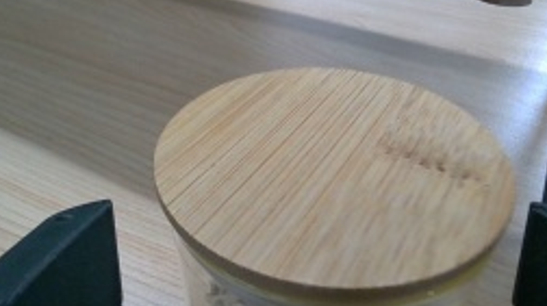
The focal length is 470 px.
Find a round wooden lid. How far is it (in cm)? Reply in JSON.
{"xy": [335, 181], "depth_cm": 8.4}
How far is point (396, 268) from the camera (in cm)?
6.9
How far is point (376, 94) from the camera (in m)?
0.107
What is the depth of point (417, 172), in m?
0.086
